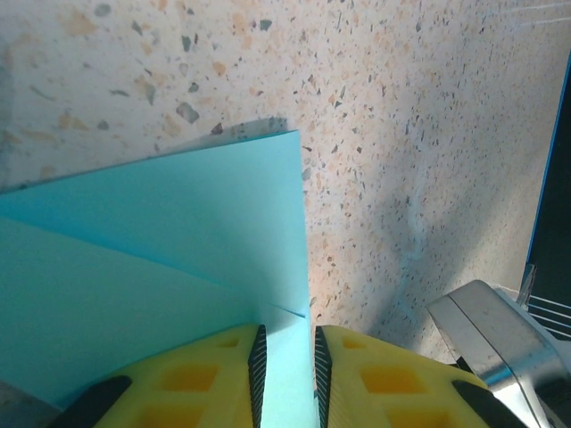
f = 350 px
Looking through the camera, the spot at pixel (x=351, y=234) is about 0.124 m away.
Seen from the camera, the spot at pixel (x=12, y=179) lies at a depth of 0.051 m.
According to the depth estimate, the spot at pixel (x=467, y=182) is 0.212 m from the camera.
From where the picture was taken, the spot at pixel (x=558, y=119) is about 0.461 m away.
